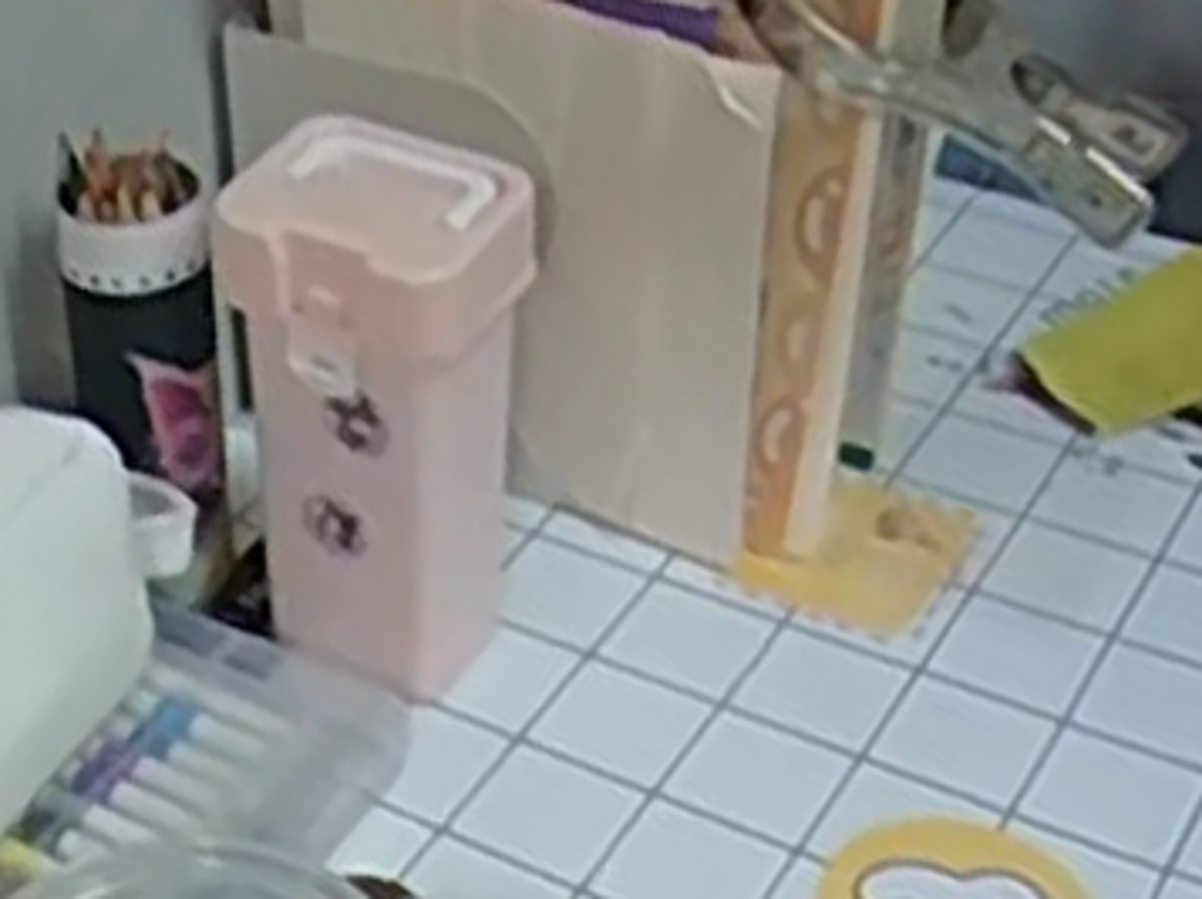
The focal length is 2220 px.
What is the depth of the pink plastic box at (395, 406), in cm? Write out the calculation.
Opposite edges: (388, 125), (329, 662)
True size ≈ 17.1 cm
Size in the image = √((388 − 329)² + (662 − 125)²) = 540 px
Distance = focal length × true size / size in the image = 2220 × 17.1 / 540 = 70.3 cm
